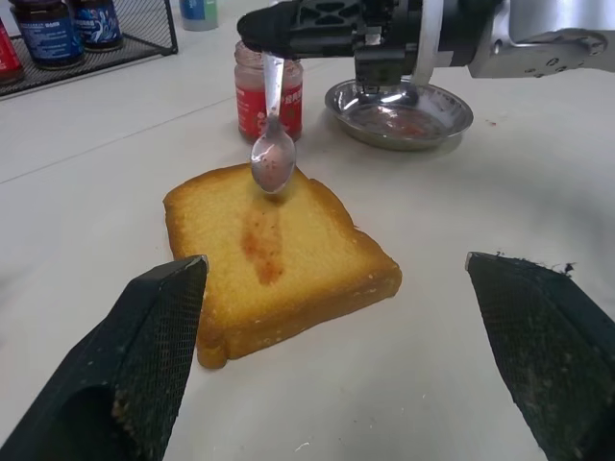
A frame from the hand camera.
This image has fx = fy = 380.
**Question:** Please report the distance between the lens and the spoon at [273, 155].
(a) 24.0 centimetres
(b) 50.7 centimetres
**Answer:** a

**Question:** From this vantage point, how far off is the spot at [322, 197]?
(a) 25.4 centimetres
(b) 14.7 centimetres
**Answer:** a

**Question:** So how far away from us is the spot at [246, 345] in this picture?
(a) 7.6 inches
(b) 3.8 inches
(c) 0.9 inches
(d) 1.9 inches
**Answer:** a

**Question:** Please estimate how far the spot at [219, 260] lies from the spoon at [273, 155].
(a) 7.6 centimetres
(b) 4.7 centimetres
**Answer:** a

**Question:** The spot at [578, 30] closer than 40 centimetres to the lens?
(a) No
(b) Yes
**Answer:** b

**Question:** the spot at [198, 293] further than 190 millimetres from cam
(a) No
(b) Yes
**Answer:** a

